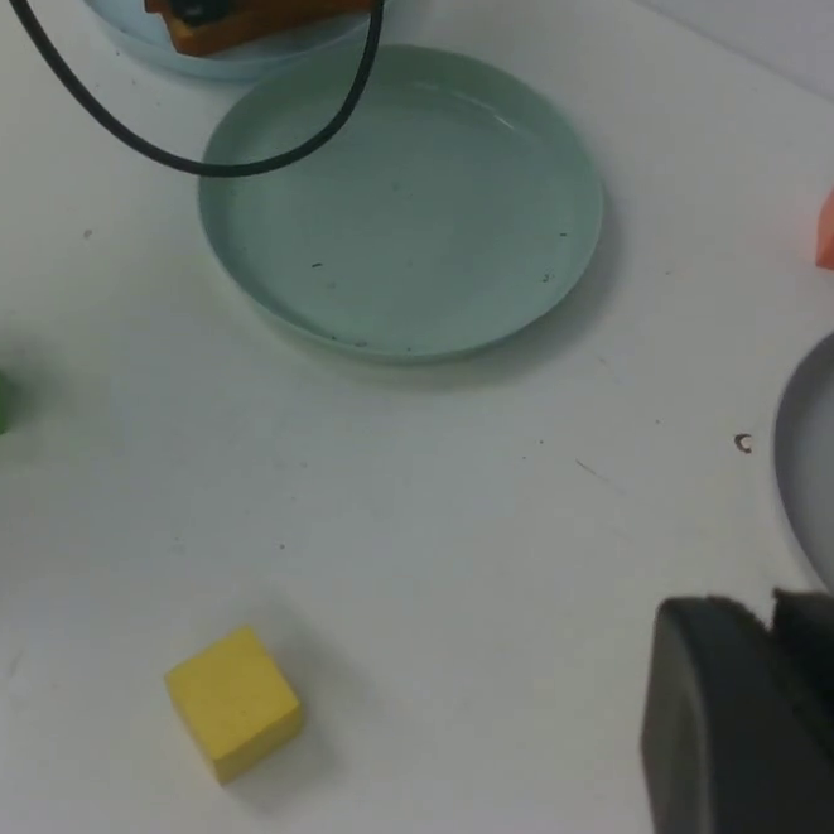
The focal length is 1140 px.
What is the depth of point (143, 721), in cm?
42.2
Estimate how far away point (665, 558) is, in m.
0.457
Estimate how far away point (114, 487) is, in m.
0.471
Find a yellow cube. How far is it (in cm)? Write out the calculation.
Position in the image: (235, 699)
Endpoints: (203, 650), (267, 754)
Apparent size = sqrt((267 - 203)**2 + (754 - 650)**2) = 122 px
Actual size ~ 4.3 cm
Depth = focal length * actual size / apparent size = 1140 * 4.3 / 122 = 40.2 cm
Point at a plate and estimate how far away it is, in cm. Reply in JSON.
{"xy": [403, 245], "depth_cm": 53.3}
